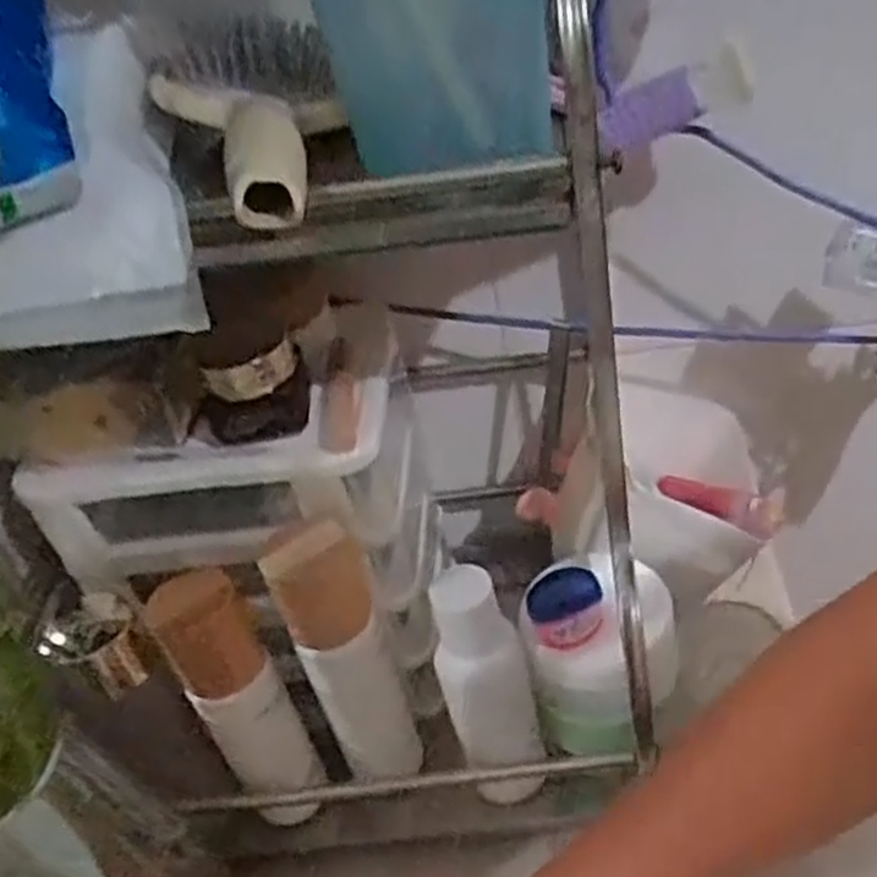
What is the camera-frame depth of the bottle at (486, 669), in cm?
47.3
